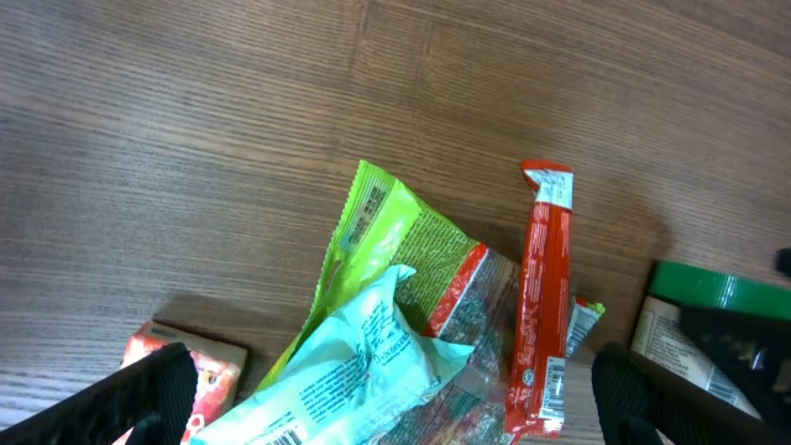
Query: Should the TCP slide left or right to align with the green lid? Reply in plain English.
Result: That's right.
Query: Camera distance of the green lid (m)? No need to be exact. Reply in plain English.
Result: I'd say 0.22m.
